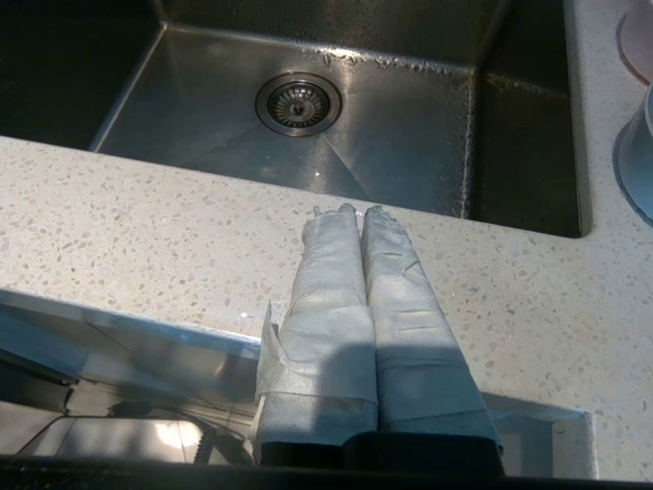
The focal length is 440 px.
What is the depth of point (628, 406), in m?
0.212
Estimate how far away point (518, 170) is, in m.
0.402
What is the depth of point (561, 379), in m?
0.218
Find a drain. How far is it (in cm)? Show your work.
Position in the image: (299, 97)
Endpoints: (255, 104), (340, 104)
Size in pixels = 340 - 255 = 85 px
Actual size ≈ 11.6 cm
Depth = focal length * actual size / size in pixels = 440 * 11.6 / 85 = 60.0 cm
